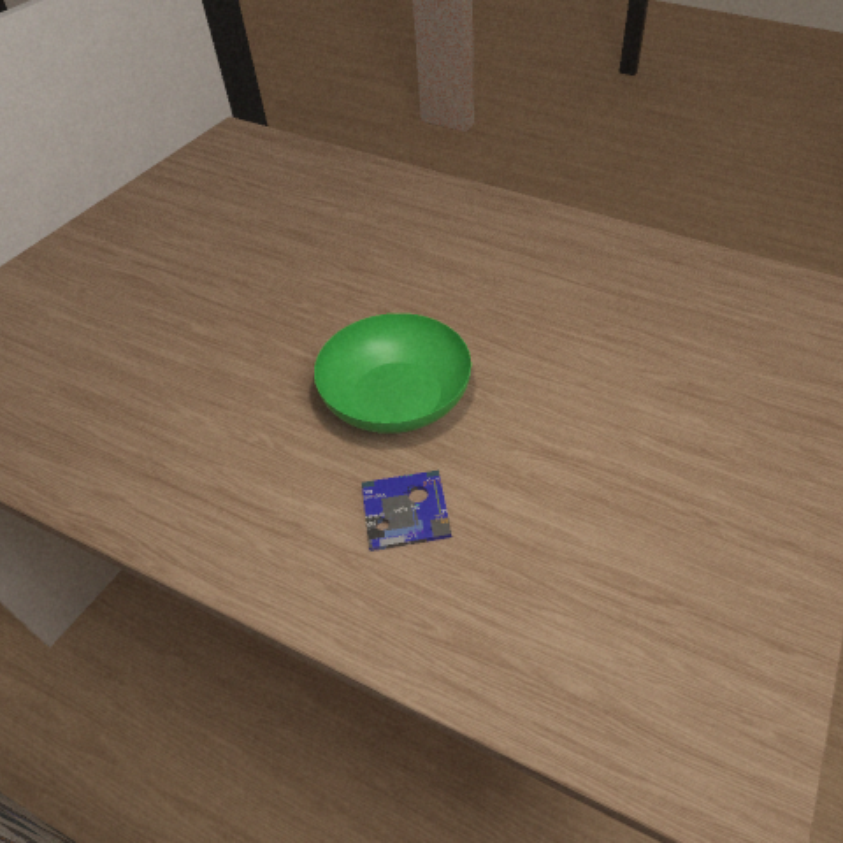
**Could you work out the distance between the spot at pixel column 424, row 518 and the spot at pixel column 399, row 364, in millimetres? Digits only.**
298

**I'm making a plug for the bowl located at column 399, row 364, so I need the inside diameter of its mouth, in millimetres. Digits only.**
226

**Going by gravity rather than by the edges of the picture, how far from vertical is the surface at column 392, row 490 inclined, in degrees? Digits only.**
90

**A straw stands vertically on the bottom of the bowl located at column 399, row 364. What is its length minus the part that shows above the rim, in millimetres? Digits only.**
61

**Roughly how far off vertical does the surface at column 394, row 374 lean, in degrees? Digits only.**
90

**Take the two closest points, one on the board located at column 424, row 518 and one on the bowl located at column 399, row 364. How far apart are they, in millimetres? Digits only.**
61

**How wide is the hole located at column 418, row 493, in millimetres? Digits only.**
27

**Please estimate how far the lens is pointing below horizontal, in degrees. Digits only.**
49

